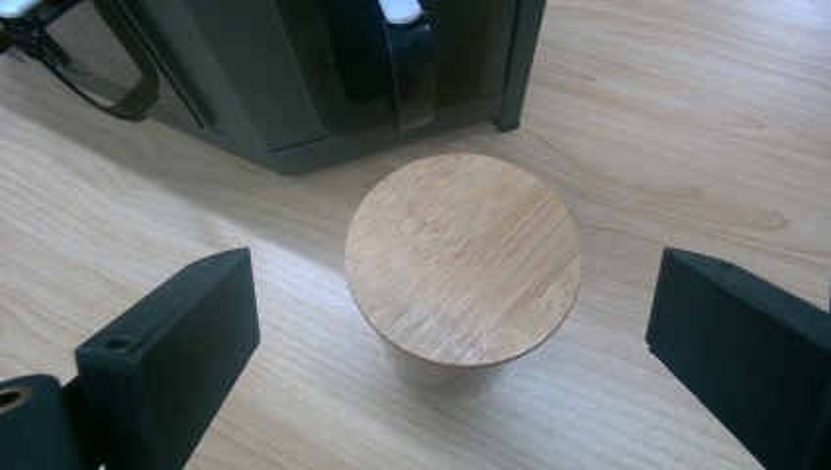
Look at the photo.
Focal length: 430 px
Looking at the picture, what's the actual width of the round wooden lid seen at (463, 247)? In mm, please.
=> Something like 61 millimetres.
